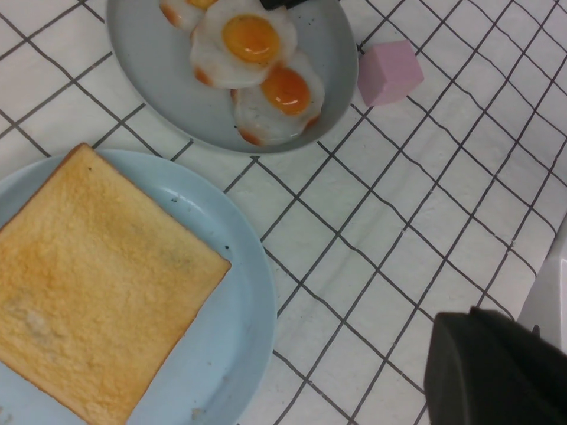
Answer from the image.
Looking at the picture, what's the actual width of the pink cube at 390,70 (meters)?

0.048 m

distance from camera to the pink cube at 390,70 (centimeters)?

40.9 cm

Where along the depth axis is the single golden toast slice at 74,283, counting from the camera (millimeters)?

278 mm

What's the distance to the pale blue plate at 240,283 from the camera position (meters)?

0.343 m

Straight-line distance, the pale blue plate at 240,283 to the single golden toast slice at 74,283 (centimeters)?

10.6 cm

